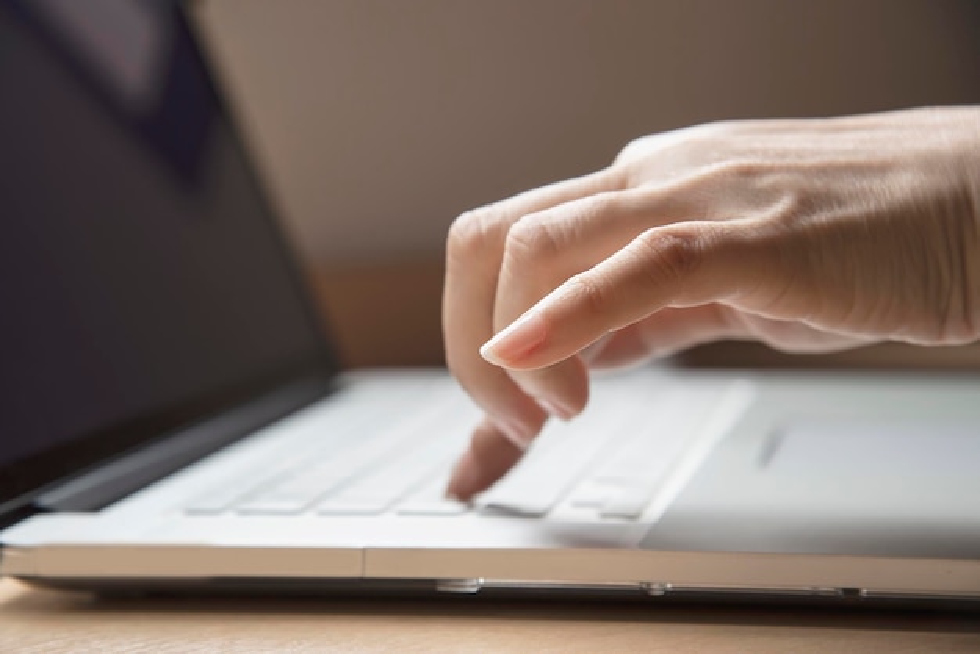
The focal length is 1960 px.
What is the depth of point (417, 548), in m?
0.419
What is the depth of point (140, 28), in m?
0.646
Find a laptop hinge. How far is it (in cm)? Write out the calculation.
Pixel: (174, 451)
Opposite edges: (33, 507), (327, 382)
Span in pixels = sqrt((327 - 33)^2 + (507 - 382)^2) = 319 px
Actual span ≈ 8.7 cm
Distance = focal length * actual span / span in pixels = 1960 * 8.7 / 319 = 53.5 cm
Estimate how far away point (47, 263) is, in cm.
52.9
